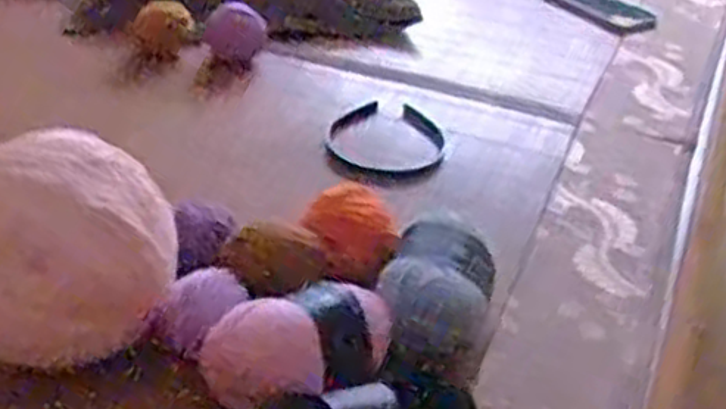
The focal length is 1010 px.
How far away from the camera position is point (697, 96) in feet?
3.635

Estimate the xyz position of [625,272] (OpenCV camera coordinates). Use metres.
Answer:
(0.211, 0.055, 0.811)

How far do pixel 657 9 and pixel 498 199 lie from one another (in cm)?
55.2

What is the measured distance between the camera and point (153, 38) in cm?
110.7

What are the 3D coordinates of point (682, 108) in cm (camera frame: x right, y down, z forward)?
(34.2, -10.3, 108.2)

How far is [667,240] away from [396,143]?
0.893 feet

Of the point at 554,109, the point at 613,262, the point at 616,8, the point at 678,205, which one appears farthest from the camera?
the point at 616,8

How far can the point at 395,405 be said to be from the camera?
62.0cm

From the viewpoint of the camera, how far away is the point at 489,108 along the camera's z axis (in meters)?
1.041

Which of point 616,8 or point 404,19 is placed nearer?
point 404,19

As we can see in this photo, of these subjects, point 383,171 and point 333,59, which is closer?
point 383,171

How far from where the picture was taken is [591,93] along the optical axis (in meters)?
1.106

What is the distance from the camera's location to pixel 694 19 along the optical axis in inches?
51.24

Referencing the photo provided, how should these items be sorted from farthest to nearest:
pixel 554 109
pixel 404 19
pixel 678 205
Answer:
pixel 404 19 → pixel 554 109 → pixel 678 205

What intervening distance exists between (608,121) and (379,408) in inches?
20.93

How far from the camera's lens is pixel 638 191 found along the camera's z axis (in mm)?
920

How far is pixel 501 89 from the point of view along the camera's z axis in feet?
3.586

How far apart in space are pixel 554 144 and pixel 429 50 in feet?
0.760

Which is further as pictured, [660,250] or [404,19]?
[404,19]

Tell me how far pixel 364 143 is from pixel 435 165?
0.074 meters

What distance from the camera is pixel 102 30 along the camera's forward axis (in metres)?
1.125

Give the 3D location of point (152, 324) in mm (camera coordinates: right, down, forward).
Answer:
(-140, 80, 667)

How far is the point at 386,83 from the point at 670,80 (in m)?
0.329
